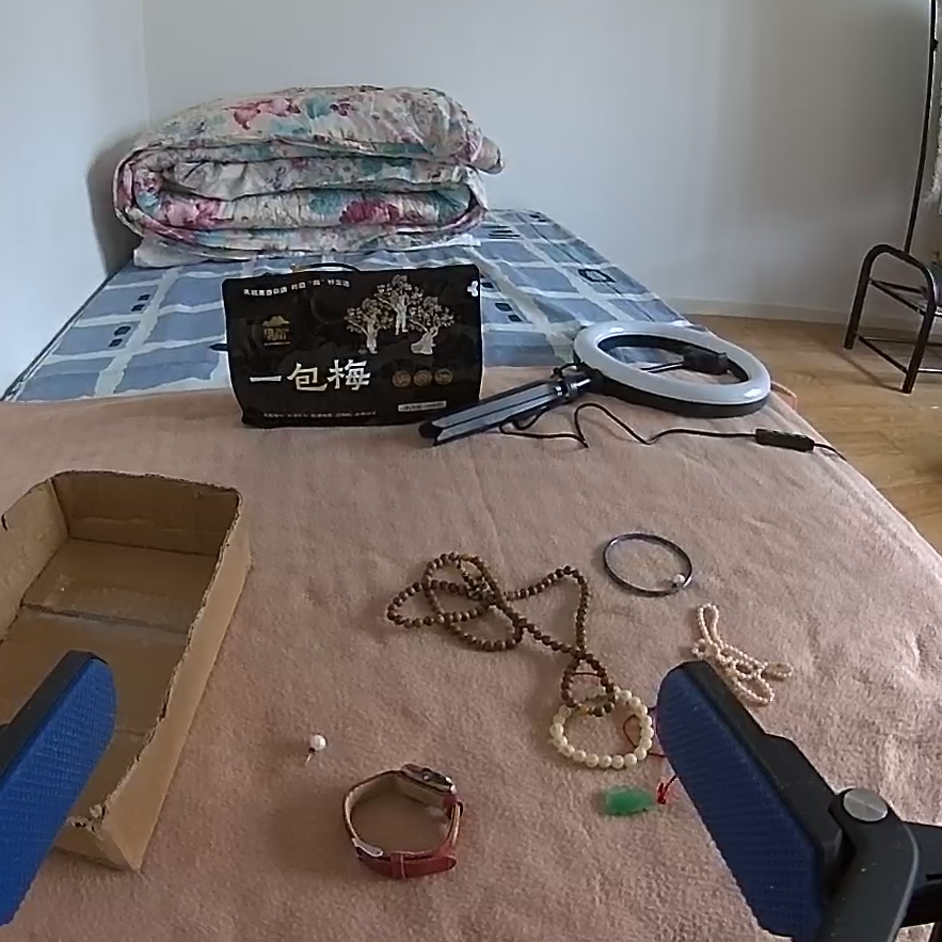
> The black snack bag seen at 321,342 or the red-strapped watch, which one is longer in real life?
black snack bag
> What camera-frame translation would place the red-strapped watch seen at 410,781 exactly where the cardboard box seen at 125,569 is (left/right, up/down, forward/back)? In centimetres, please.
left: 20.1 / up: 8.5 / forward: 14.8
> In the wrist camera image, which vertical direction is the cardboard box seen at 125,569 from the black snack bag seen at 321,342? Reply with down or up.
down
> The black snack bag seen at 321,342 is the destination. Which way should the cardboard box seen at 125,569 be pushed: left or right?
right
> Answer farther or closer: relative to the camera, which way must the red-strapped watch move to reach the black snack bag seen at 321,342?
farther
